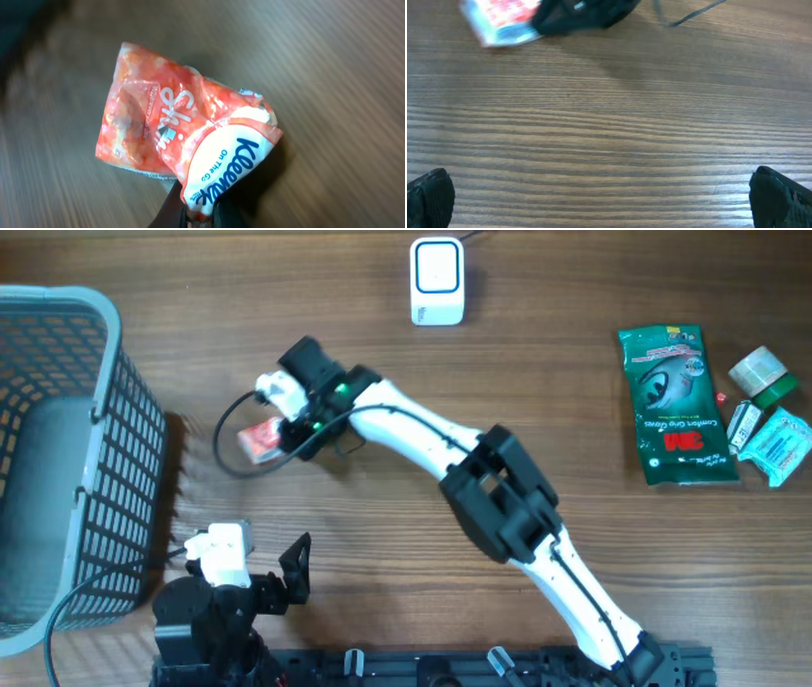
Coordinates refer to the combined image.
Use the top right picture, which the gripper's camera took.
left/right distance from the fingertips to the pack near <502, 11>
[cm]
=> left: 8.9 cm
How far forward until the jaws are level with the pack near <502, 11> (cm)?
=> 18.5 cm
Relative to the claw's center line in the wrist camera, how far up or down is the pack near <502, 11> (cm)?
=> up: 1.5 cm
